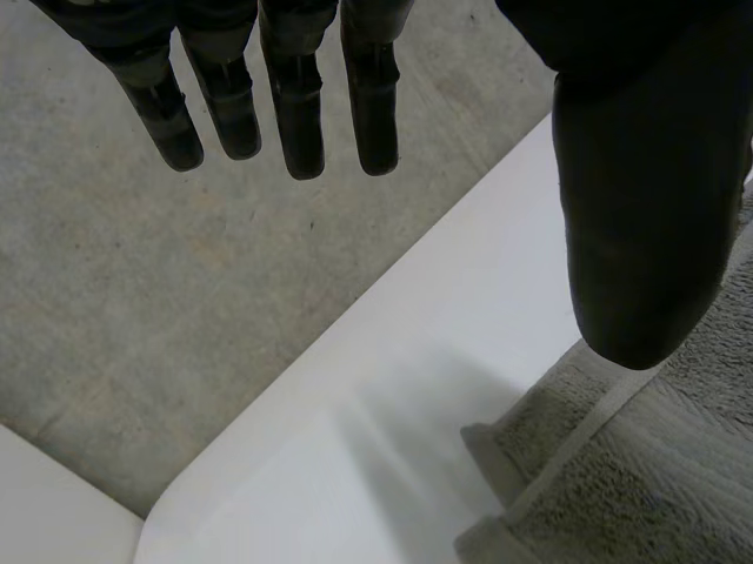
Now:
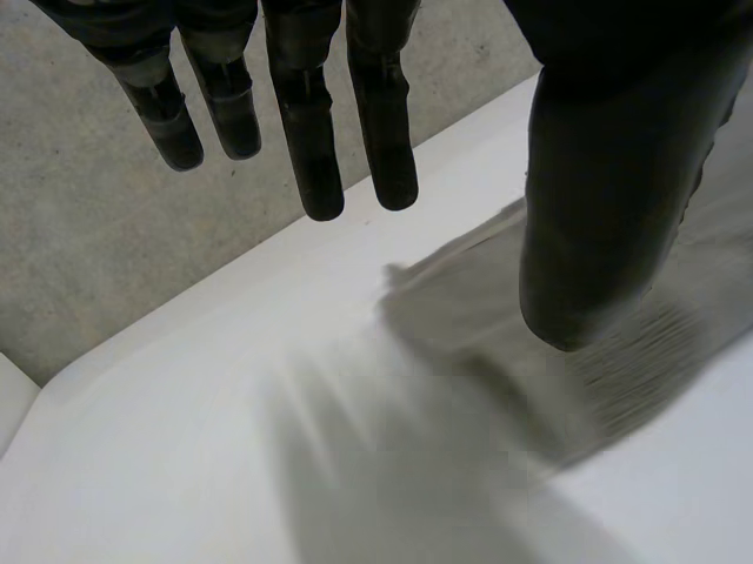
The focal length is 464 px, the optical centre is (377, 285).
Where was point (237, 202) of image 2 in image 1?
[322, 258]
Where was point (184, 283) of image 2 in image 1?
[279, 365]
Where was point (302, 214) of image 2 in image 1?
[398, 256]
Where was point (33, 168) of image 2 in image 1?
[96, 269]
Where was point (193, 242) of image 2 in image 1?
[281, 315]
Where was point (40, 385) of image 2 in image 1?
[142, 517]
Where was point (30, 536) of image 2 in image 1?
out of view
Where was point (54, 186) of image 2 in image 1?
[121, 284]
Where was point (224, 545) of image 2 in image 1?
out of view
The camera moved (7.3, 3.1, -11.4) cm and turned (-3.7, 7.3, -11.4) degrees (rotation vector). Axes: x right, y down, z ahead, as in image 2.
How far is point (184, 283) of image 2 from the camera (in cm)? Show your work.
Same point in image 1: (279, 365)
Lens distortion: small
Without the rotation = (279, 365) rotated by (3.7, -7.3, 11.4) degrees = (205, 310)
Shift in y = 310 - 283 = 27 px
Pixels from centre = 310 - 285 = 25 px
Depth = (focal length × move down - pixels from centre × move ahead) / shift = (464 × 3.1 - 25 × (-11.4)) / 27 = (1438.4 - (-285)) / 27 = 1723.4 / 27 = 63.8 cm
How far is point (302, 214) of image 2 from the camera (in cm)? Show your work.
Same point in image 1: (398, 256)
Lens distortion: small
Without the rotation = (398, 256) rotated by (3.7, -7.3, 11.4) degrees = (347, 225)
Shift in x = 347 - 302 = 45 px
Pixels from centre = 347 - 377 = -30 px
Depth = (focal length × move right - pixels from centre × move ahead) / shift = (464 × 7.3 - (-30) × (-11.4)) / 45 = (3387.2 - 342) / 45 = 3045.2 / 45 = 67.7 cm
